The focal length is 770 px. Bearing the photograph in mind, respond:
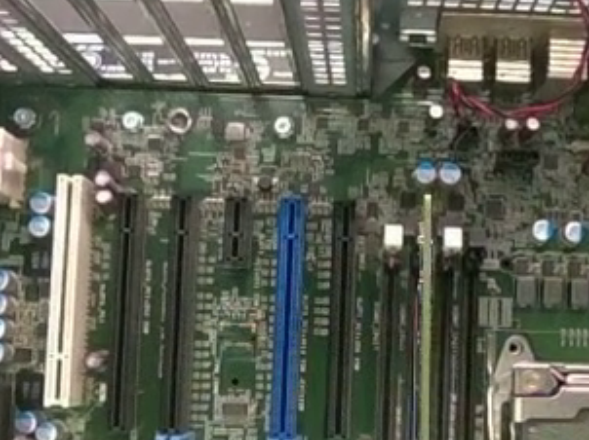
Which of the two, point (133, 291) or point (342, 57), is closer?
point (342, 57)

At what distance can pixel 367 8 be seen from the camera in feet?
0.776

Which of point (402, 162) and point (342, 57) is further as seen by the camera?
point (402, 162)

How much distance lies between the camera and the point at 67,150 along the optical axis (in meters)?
0.318

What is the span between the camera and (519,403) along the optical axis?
279 millimetres

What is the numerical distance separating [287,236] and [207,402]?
0.233 ft

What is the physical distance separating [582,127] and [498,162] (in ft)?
0.122

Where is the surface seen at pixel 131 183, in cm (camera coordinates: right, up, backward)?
(-6.3, 1.3, -31.3)

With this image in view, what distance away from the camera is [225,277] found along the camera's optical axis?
304mm

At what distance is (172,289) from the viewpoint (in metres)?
0.300

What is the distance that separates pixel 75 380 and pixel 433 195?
0.153m

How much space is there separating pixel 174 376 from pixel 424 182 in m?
0.121

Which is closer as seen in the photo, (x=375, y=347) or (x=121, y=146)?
(x=375, y=347)

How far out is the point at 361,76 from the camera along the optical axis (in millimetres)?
293

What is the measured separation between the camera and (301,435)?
28.9cm

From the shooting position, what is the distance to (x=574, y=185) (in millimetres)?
298

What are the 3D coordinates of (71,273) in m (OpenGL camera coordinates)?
(-0.082, -0.021, -0.295)

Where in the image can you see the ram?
(426, 400)
